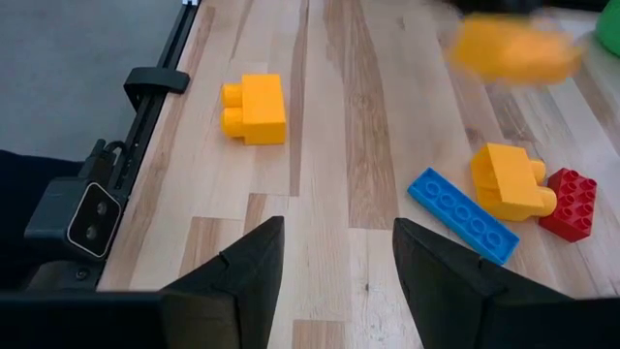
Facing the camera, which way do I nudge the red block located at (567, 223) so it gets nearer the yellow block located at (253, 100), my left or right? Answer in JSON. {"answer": "right"}
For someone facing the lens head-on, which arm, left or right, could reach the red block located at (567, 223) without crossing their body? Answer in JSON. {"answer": "left"}
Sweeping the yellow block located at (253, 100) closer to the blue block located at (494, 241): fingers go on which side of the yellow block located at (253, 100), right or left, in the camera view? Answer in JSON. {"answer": "left"}
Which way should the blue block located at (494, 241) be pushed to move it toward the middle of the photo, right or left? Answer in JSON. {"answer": "left"}
